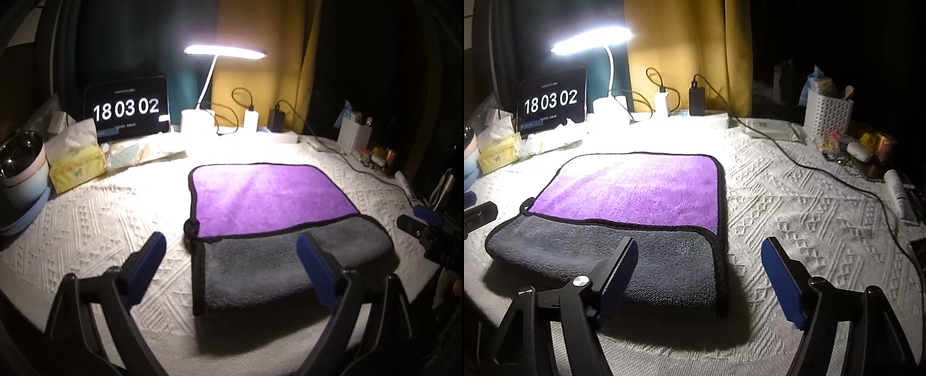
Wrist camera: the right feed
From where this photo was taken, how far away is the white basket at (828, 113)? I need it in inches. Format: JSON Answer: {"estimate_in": 15.3}
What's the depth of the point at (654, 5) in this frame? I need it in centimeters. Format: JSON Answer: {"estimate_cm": 35.5}
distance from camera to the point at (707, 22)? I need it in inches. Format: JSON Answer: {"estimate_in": 14.9}
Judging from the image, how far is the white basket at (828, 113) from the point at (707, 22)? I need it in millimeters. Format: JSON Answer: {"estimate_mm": 349}
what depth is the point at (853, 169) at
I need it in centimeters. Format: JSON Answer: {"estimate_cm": 33.4}
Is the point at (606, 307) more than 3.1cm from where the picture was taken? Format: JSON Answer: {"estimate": true}
